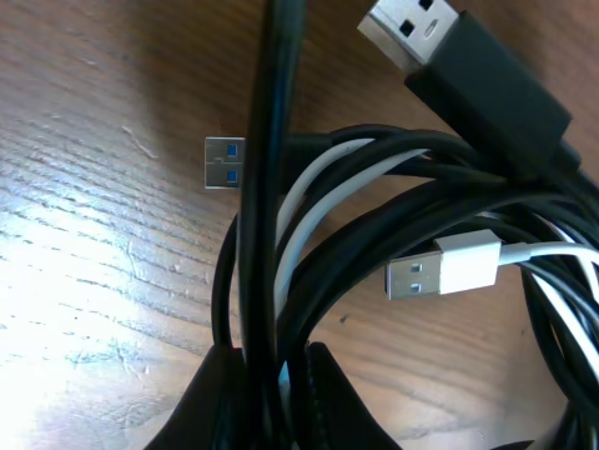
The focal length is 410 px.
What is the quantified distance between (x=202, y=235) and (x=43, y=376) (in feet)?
0.266

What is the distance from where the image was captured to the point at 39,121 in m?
0.114

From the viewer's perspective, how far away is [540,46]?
0.157 metres

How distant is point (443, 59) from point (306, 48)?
52mm

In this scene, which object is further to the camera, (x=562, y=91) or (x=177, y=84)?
(x=562, y=91)

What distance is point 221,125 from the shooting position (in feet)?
0.430

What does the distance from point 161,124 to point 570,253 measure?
0.121 metres

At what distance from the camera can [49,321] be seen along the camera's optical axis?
13.7cm

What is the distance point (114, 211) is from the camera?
5.12 inches

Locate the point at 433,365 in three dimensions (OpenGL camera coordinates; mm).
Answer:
(67, -70, -207)

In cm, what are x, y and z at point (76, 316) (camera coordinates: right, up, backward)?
(-8.0, -3.3, -13.9)

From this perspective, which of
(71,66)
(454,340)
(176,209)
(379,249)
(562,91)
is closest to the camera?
(379,249)

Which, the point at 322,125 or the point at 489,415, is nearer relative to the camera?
the point at 322,125

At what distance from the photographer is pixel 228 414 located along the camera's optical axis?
6.4cm

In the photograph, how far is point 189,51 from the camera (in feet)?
0.393

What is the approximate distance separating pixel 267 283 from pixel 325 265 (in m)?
0.018

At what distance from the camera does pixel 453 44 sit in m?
0.092
